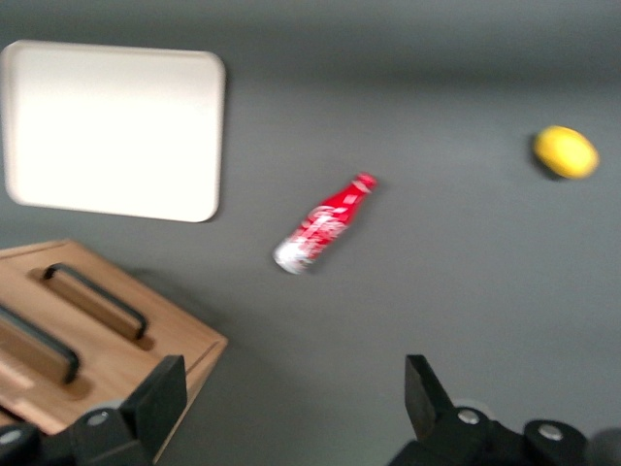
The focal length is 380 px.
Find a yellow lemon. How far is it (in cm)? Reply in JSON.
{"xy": [561, 148], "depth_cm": 53.2}
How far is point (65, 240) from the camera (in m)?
0.67
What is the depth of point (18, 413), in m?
0.34
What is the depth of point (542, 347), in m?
0.61
